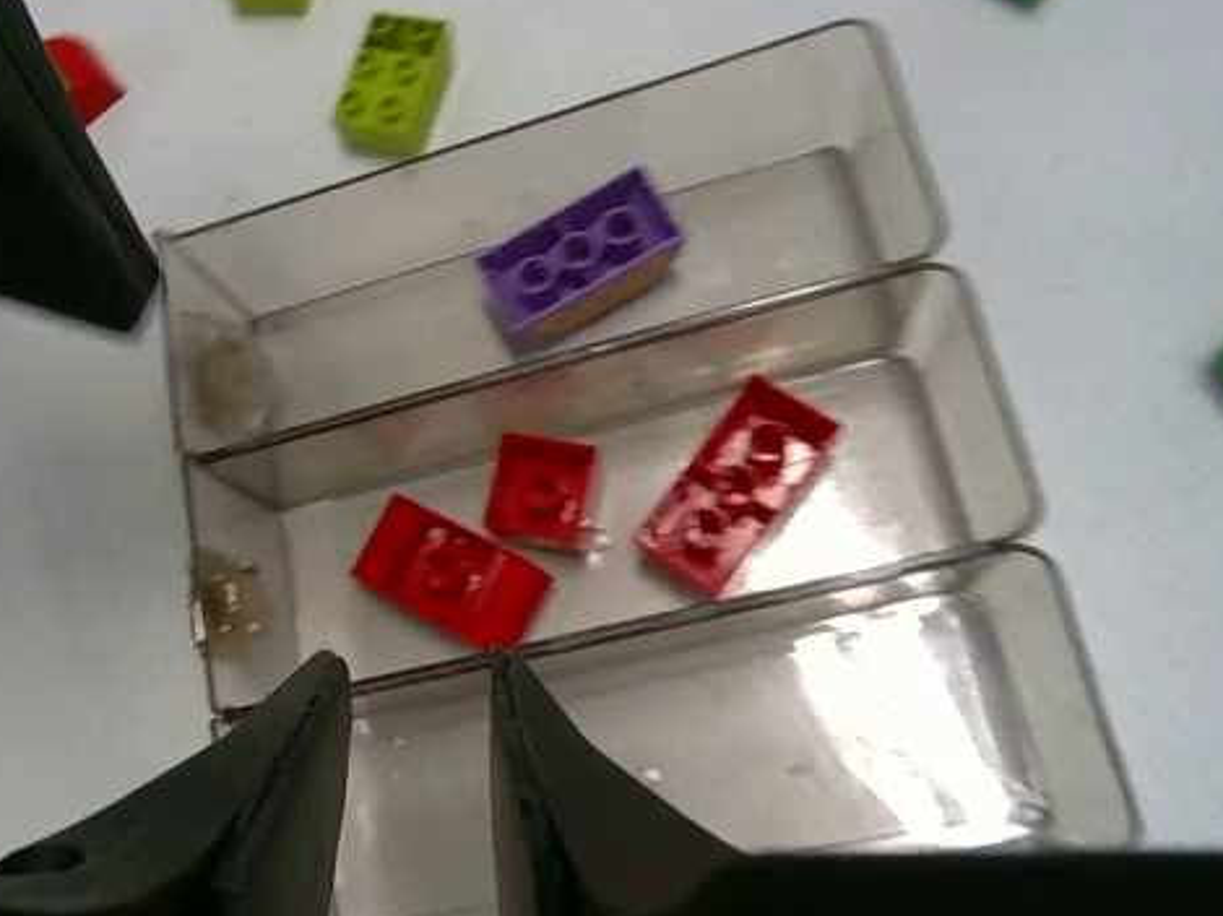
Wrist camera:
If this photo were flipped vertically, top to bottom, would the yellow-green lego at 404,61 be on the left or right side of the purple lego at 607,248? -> left
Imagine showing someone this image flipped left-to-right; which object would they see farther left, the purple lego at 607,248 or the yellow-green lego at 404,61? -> the purple lego
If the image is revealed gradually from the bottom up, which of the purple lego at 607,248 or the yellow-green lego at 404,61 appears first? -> the purple lego
